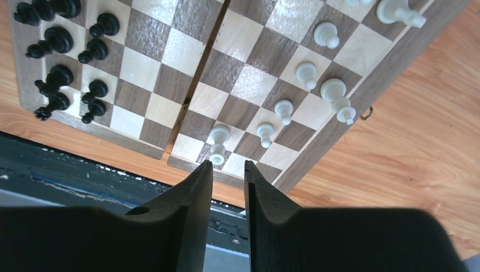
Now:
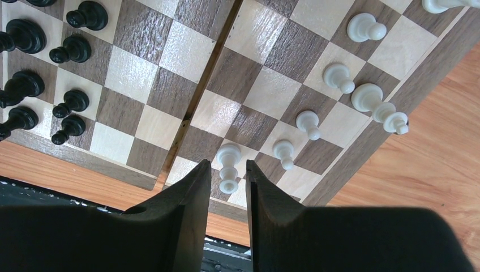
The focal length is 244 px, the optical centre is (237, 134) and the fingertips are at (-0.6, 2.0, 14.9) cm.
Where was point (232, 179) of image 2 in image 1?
[220, 154]
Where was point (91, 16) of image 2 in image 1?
[107, 26]
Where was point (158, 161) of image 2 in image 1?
[164, 137]
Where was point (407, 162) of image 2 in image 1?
[378, 143]
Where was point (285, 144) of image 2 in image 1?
[266, 126]
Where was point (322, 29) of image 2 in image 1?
[293, 34]
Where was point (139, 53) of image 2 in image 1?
[145, 52]
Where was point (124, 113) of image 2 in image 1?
[136, 99]
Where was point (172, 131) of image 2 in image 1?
[174, 113]
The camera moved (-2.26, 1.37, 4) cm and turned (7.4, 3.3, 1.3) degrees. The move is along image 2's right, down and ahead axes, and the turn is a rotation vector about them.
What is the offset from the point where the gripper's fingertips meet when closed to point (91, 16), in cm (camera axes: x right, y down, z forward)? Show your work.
Match in image 1: (107, 26)
Lens distortion: small
Without the rotation = (107, 26) rotated by (-7.4, -3.3, -1.3) degrees = (93, 62)
Shift in y = 62 - 16 = 46 px
Pixels from centre = 62 - 134 = -72 px
Depth = (focal length * move down - pixels from centre * move ahead) / shift = (244 * 1.37 - (-72) * 4) / 46 = (334.28 - (-288)) / 46 = 622.28 / 46 = 13.5 cm
Right of the camera = (x - centre x) * depth / focal length = (91 - 237) * 13.5 / 244 = -8.1 cm
Down from the camera = (y - centre y) * depth / focal length = (16 - 134) * 13.5 / 244 = -6.5 cm
Offset = (right, down, depth) - fingertips = (-8.1, -6.5, 13.5) - (-0.6, 2.0, 14.9) = (-7.5, -8.5, -1.4) cm
Between the fingers? no
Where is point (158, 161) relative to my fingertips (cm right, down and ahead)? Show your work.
Match in image 1: (164, 137)
Lens distortion: small
Without the rotation = (164, 137) rotated by (-7.4, -3.3, -1.3) degrees = (148, 171)
Shift in x = 148 - 158 = -10 px
Pixels from centre = 148 - 237 = -89 px
Depth = (focal length * move right - pixels from centre * move ahead) / shift = (244 * (-2.26) - (-89) * 4) / (-10) = (-551.44 - (-356)) / (-10) = -195.44 / (-10) = 19.5 cm
Right of the camera = (x - centre x) * depth / focal length = (158 - 237) * 19.5 / 244 = -6.3 cm
Down from the camera = (y - centre y) * depth / focal length = (161 - 134) * 19.5 / 244 = 2.2 cm
Offset = (right, down, depth) - fingertips = (-6.3, 2.2, 19.5) - (-0.6, 2.0, 14.9) = (-5.7, 0.2, 4.6) cm
Between the fingers? no
